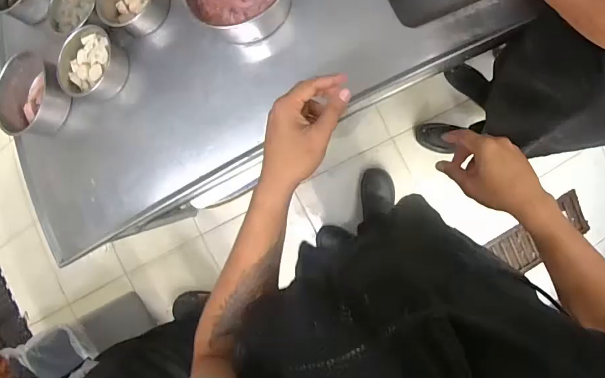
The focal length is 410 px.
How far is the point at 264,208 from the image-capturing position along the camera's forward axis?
0.427 metres

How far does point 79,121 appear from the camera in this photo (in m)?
0.749

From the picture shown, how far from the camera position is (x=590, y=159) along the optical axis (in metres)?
1.346

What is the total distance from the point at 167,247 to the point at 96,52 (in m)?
1.055

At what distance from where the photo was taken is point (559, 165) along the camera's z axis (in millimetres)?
1361

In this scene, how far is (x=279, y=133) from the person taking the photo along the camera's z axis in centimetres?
41.9

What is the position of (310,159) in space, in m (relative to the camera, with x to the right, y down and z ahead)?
(0.008, -0.030, 0.419)

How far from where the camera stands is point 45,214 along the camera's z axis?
742 millimetres

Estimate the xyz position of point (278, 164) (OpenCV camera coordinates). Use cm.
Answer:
(-2.4, -2.5, 41.9)

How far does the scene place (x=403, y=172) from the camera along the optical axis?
144.7 centimetres

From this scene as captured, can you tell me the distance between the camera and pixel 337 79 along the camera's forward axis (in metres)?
0.448

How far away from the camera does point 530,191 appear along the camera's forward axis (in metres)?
0.410

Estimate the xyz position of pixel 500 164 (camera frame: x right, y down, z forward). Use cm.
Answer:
(22.3, -2.6, 42.2)

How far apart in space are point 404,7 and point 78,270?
1.748m
